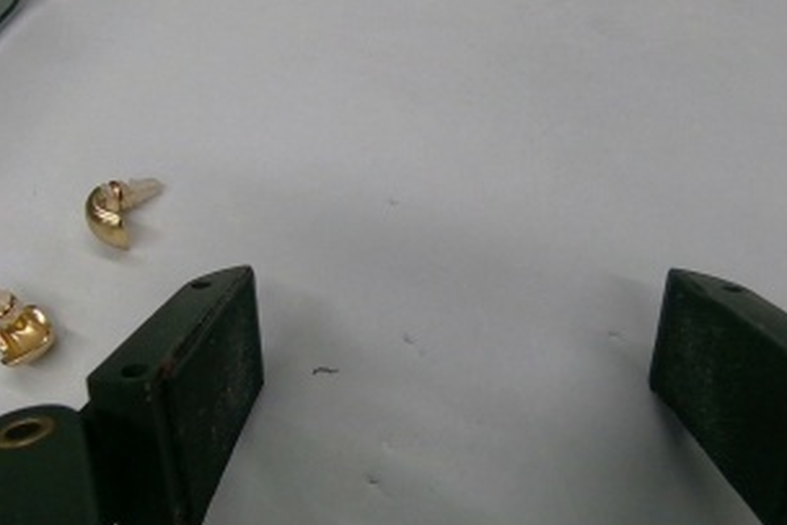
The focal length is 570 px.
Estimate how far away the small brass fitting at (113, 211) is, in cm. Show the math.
Physical span ≈ 1.4 cm
Edges: (98, 238), (131, 182)
Apparent span = √((131 - 98)² + (238 - 182)²) = 65 px
Depth = focal length × physical span / apparent span = 570 × 1.4 / 65 = 12.3 cm
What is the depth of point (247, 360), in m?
0.086
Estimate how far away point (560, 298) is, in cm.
11.2
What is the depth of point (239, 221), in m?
0.119
